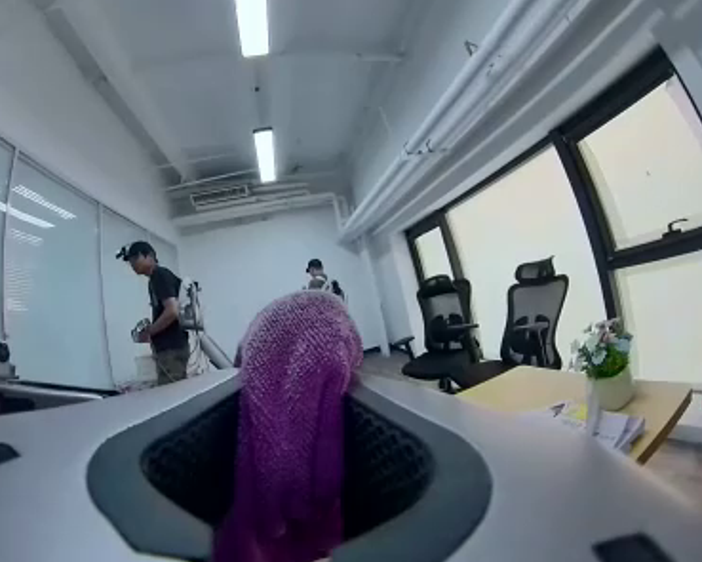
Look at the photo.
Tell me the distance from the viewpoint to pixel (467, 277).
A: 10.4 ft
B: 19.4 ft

A

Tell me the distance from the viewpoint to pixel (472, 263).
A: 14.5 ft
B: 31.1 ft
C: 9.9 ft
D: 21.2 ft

C

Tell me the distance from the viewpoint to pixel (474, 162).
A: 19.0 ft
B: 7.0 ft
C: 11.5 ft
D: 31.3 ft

B

